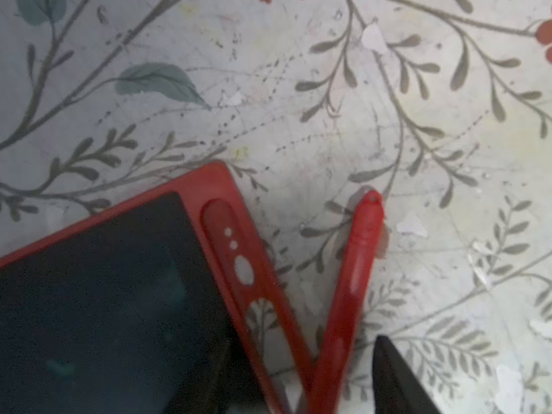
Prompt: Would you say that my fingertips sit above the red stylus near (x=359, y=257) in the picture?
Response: no

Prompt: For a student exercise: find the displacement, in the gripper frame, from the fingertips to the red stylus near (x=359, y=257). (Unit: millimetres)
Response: right 18 millimeters, up 20 millimeters and forward 14 millimeters

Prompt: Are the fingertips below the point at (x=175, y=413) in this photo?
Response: no

